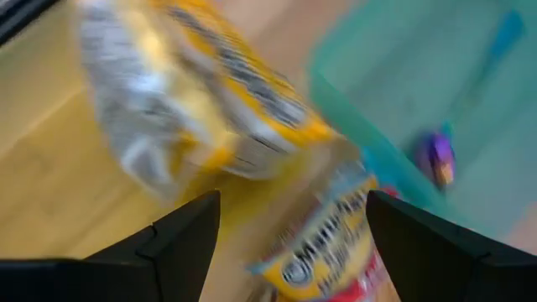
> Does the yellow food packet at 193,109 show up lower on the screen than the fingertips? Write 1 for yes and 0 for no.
0.
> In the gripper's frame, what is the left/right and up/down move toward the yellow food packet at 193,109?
You'd move 47 mm left and 31 mm up.
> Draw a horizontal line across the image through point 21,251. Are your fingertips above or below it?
The fingertips appear above point 21,251 in the image.
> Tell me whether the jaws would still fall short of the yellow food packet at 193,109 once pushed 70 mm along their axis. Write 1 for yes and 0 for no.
0
